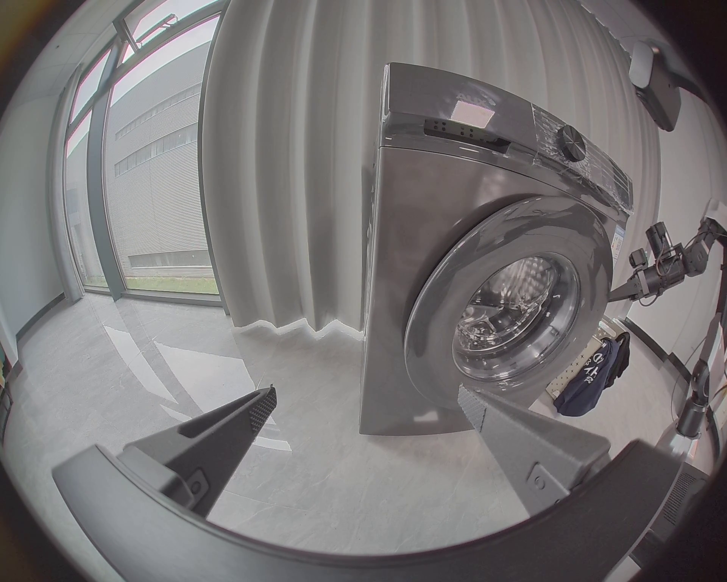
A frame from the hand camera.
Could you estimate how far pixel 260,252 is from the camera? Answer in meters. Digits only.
0.785
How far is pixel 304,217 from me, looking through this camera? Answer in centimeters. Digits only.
72.5
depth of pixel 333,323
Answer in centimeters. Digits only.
103.1
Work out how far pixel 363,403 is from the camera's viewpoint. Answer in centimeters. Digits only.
44.1
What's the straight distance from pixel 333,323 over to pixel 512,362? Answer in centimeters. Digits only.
82.3
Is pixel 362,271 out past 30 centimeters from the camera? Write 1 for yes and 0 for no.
1
